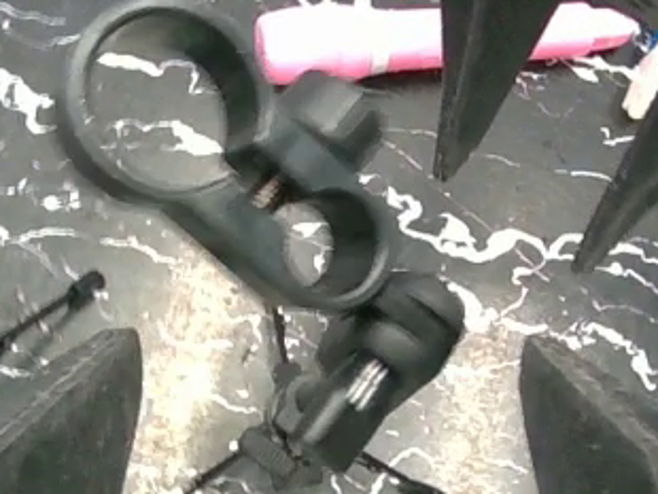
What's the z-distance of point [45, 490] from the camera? It's 10.5 cm away.
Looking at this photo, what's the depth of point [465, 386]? Roughly 45.4 cm from the viewpoint.
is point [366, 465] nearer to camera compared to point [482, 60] no
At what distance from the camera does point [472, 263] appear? 47.4 cm, roughly.
